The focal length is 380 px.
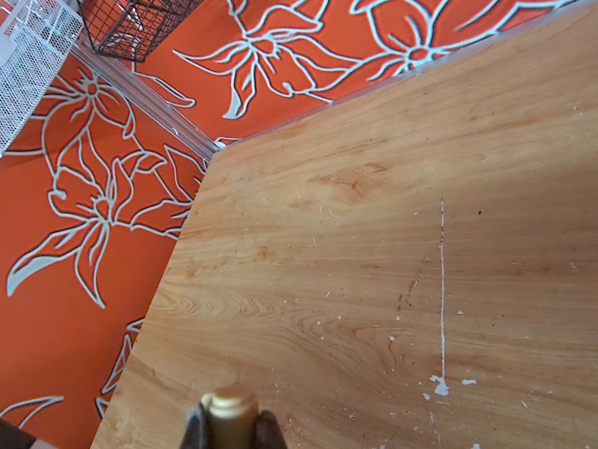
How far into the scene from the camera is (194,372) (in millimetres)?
542

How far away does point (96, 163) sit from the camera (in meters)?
0.704

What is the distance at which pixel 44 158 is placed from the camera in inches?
24.93

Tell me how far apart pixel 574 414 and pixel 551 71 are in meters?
0.290

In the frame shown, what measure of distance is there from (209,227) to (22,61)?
393 mm

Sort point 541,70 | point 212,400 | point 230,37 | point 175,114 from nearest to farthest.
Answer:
point 212,400 < point 541,70 < point 230,37 < point 175,114

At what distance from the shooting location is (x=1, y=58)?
0.469m

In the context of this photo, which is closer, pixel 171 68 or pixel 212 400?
pixel 212 400

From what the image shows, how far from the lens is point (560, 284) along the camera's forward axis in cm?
32.1

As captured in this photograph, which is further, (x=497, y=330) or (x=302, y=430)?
(x=302, y=430)

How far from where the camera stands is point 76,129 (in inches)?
26.77

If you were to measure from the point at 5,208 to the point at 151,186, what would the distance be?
281 mm

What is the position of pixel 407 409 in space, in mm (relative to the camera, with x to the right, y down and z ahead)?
(86, 144, 342)

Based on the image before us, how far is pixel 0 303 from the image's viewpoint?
567 mm

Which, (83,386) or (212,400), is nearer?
(212,400)

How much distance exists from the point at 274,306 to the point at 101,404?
17.61 inches

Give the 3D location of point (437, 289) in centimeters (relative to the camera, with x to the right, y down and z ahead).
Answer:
(12.1, 5.5, 37.7)

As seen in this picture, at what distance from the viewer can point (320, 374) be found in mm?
409

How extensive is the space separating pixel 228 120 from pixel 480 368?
636 mm

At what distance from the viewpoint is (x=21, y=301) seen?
1.936ft

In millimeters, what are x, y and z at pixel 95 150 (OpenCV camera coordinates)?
(-411, -139, 705)

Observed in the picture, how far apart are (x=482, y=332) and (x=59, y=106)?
0.744 m

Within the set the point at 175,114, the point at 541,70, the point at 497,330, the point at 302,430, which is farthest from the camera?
the point at 175,114
